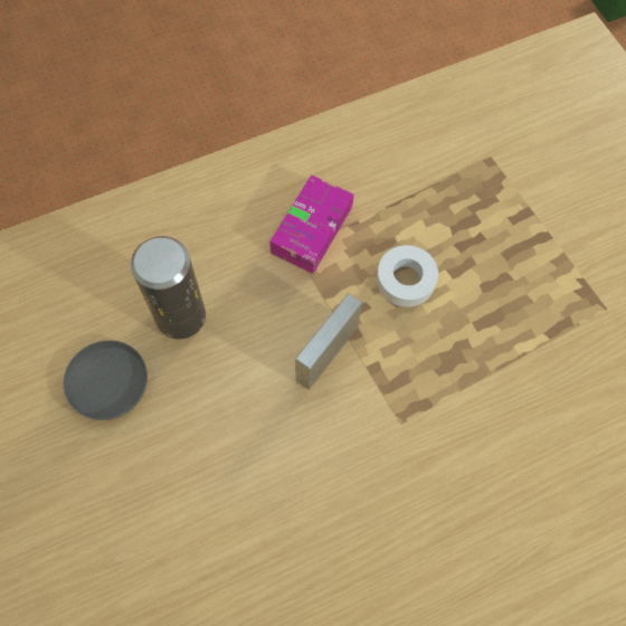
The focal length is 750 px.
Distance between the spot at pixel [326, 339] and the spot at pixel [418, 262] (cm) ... 15 cm
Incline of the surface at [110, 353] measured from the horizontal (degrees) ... 1 degree
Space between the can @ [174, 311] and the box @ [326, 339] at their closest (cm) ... 11 cm
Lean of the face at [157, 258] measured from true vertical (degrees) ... 90 degrees
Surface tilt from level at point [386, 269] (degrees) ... 0 degrees
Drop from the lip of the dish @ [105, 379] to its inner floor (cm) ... 1 cm
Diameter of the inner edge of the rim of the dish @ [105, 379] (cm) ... 8 cm
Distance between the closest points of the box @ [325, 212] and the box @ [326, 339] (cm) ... 6 cm
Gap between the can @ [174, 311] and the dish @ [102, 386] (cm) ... 3 cm
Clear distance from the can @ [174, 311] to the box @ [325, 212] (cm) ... 9 cm
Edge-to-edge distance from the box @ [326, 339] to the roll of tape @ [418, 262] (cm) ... 5 cm
